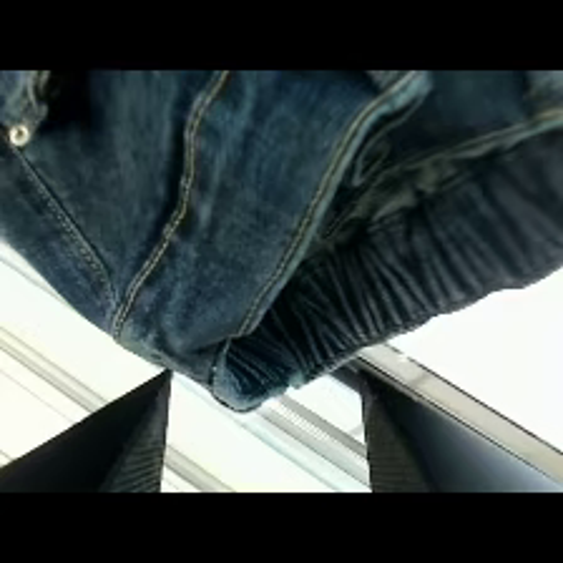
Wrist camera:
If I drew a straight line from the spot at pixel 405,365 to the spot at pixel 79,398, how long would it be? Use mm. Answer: 204 millimeters
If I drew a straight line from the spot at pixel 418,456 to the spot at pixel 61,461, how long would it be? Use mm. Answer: 70 millimeters
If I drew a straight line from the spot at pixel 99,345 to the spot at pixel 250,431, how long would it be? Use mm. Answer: 97 millimeters
